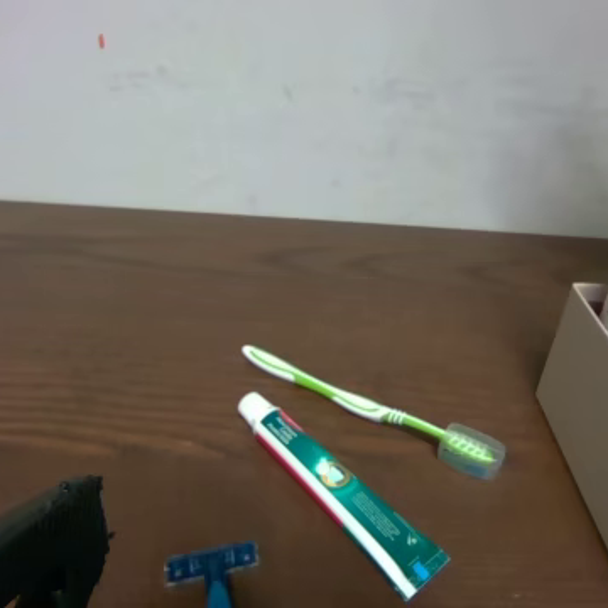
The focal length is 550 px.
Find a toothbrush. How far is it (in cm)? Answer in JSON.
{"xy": [472, 450], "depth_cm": 31.7}
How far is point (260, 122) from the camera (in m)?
0.554
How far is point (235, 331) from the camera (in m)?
0.424
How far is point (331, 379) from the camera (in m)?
0.386
